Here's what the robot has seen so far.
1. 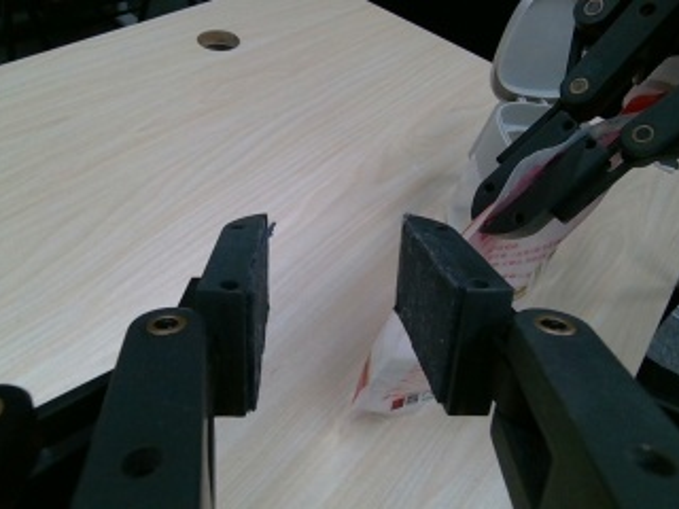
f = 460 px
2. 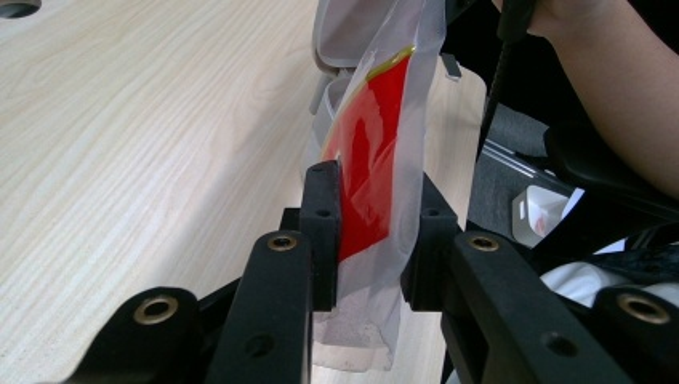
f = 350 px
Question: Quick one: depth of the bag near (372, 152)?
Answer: 9.1 centimeters.

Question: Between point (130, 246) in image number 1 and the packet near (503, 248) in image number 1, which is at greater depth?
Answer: Point (130, 246) in image number 1.

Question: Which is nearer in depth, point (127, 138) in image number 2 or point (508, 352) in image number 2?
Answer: Point (508, 352) in image number 2.

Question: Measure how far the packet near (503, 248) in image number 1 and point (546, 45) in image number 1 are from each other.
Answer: 23.1 centimeters.

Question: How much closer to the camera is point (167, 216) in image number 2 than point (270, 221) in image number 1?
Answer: 8.2 centimeters.

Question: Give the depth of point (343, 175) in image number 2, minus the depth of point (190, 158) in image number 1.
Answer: -29.5 centimeters.

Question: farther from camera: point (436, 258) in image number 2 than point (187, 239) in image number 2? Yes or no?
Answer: No.

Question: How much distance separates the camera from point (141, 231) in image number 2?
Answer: 27.4 centimeters.

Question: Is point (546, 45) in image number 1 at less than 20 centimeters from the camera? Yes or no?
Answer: No.

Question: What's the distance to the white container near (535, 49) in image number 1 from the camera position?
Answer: 32.3 centimeters.

